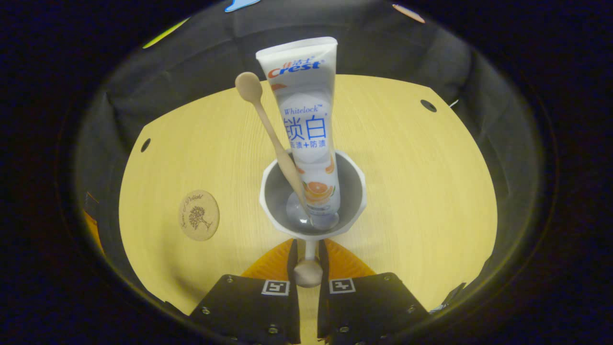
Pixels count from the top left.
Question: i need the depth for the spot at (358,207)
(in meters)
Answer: Around 0.104 meters

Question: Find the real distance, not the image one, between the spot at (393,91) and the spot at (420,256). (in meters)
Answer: Around 0.431 meters

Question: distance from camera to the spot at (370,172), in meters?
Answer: Around 0.215 meters

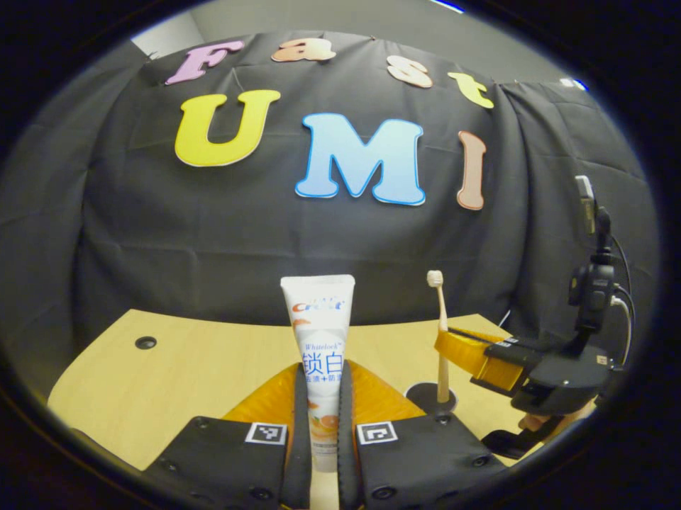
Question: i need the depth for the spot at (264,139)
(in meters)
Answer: Around 0.600 meters

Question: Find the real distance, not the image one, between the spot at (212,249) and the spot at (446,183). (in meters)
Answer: Around 0.846 meters

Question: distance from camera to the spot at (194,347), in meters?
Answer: Around 0.417 meters

